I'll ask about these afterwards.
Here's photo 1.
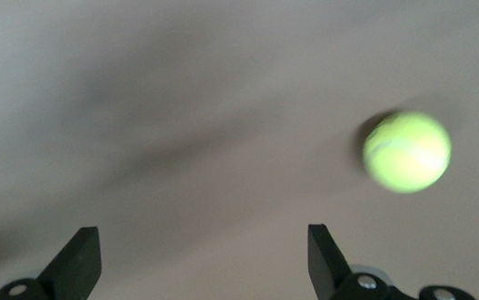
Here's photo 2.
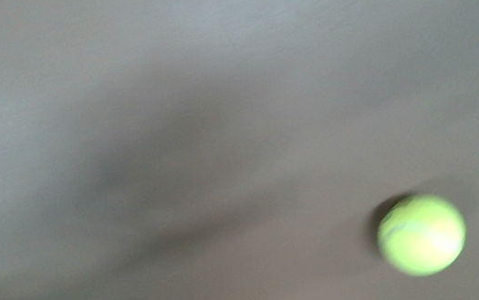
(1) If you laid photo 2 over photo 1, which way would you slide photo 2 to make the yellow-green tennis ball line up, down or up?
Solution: Up.
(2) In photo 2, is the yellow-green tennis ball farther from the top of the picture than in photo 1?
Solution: Yes.
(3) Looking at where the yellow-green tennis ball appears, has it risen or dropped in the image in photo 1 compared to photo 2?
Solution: Risen.
